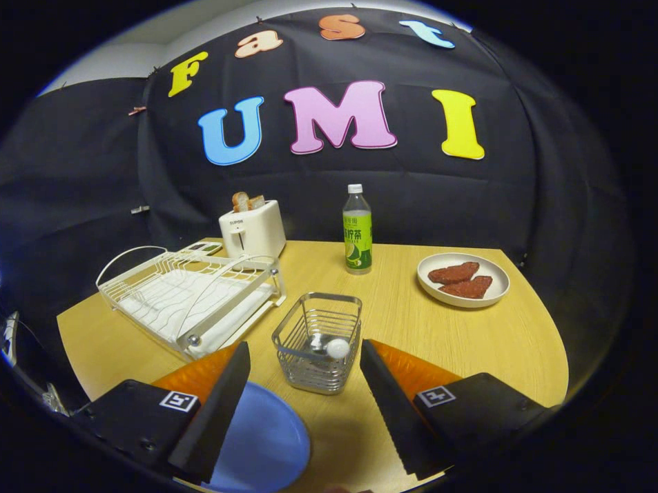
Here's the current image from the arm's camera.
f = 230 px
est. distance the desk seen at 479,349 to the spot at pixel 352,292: 0.260 meters
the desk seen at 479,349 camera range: 0.224 meters
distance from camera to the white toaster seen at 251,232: 0.492 meters
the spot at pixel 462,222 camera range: 0.644 meters
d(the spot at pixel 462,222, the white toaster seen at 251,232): 0.636 meters
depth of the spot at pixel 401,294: 0.388 meters
